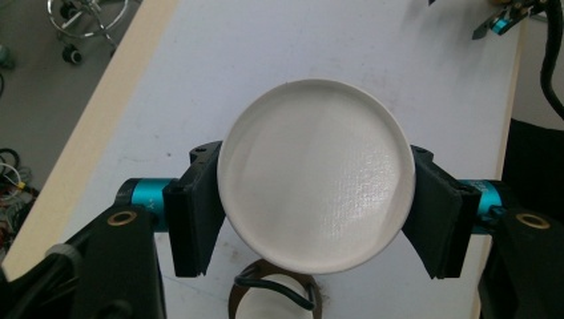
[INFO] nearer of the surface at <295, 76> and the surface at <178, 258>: the surface at <178, 258>
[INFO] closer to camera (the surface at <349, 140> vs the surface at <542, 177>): the surface at <349, 140>
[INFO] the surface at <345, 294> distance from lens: 33cm
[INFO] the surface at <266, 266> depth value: 33cm
